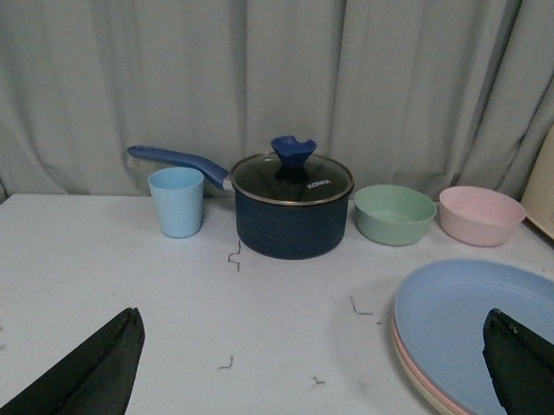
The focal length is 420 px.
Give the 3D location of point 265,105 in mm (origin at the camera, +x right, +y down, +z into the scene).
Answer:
(-17, -145, 602)

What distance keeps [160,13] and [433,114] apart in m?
0.408

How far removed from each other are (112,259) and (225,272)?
0.157 metres

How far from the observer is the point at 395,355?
0.418 m

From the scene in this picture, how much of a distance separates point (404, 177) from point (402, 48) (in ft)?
0.686

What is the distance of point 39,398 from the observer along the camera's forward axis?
0.220ft

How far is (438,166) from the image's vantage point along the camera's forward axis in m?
0.681

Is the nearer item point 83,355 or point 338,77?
point 83,355

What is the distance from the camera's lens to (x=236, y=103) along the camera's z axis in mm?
605

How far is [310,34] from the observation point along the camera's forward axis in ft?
1.816

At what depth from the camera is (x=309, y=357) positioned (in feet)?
1.356

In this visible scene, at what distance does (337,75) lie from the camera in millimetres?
591

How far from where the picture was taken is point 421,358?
40.2 centimetres

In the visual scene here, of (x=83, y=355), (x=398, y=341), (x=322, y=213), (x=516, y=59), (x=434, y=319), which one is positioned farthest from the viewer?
(x=516, y=59)

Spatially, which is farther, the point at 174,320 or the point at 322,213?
the point at 322,213

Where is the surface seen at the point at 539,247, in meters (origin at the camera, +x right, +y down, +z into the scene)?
(0.389, 0.060, 0.622)

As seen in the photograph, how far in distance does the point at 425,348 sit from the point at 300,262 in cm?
20.2

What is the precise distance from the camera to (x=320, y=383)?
386 mm

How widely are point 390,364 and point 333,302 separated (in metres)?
0.104

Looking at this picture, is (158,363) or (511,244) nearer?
(158,363)

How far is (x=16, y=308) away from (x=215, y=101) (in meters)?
0.367

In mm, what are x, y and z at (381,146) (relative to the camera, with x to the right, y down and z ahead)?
(160, -93, 647)

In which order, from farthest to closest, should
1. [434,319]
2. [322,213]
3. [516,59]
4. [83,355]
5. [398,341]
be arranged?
[516,59]
[322,213]
[434,319]
[398,341]
[83,355]
